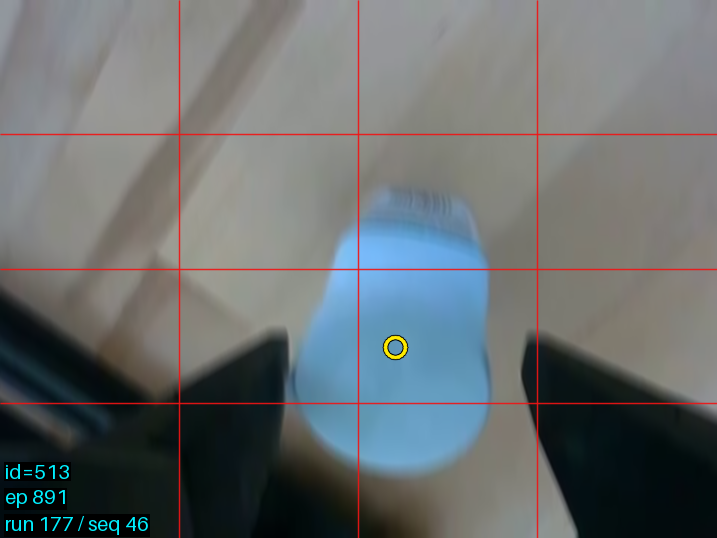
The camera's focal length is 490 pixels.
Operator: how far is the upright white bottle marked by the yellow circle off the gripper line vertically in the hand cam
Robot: 1.1 cm up
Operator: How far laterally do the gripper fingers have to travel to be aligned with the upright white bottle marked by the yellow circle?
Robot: 0.4 cm left
